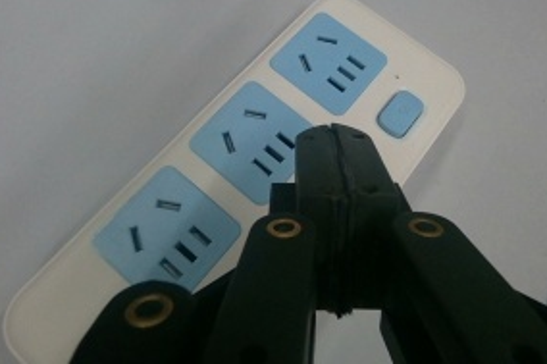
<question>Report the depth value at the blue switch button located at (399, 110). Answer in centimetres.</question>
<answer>Estimated at 15.2 centimetres.</answer>
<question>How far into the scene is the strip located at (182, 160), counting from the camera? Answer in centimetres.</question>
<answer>It's about 14.0 centimetres away.</answer>
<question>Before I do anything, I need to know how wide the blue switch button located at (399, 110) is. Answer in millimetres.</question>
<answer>It's about 12 millimetres across.</answer>
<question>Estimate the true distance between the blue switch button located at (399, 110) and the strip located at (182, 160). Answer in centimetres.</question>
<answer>About 7.9 centimetres apart.</answer>
